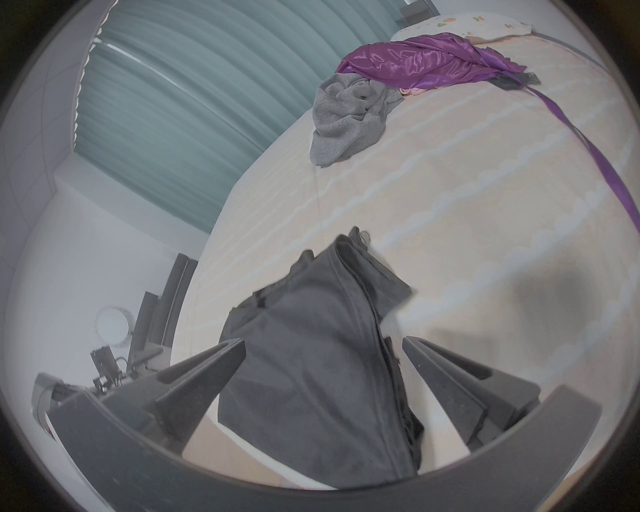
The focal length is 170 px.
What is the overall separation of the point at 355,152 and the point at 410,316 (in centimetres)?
27.2

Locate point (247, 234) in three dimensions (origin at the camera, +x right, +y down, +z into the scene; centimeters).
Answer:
(-20.1, -6.1, 45.8)

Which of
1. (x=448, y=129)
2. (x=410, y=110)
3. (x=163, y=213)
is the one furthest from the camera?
(x=163, y=213)

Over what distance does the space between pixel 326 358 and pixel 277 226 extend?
27.6 cm

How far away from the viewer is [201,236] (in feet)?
7.368

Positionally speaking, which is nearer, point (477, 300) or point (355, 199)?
point (477, 300)

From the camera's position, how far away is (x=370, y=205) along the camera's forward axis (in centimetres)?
20.1

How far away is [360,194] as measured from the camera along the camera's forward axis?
21.9cm

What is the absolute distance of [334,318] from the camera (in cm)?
14.8

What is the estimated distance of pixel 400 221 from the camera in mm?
164

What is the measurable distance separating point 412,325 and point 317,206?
0.729 feet

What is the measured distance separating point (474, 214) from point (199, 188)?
2315mm

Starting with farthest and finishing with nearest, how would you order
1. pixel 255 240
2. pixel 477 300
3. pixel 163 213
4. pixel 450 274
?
pixel 163 213
pixel 255 240
pixel 450 274
pixel 477 300

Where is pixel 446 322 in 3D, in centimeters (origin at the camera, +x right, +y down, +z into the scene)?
(9.1, 4.7, 10.3)

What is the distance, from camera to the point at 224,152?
1.378 metres

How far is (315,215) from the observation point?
270 mm

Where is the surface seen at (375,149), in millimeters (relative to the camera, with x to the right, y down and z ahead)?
(88, -171, 242)

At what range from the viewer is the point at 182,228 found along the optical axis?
2.042 metres

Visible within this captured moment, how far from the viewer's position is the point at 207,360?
0.062 m

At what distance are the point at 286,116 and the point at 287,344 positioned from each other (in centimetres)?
160.7

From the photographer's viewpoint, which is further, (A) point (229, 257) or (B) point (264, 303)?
(A) point (229, 257)

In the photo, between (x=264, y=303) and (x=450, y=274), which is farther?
(x=264, y=303)

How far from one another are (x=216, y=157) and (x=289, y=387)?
6.401ft
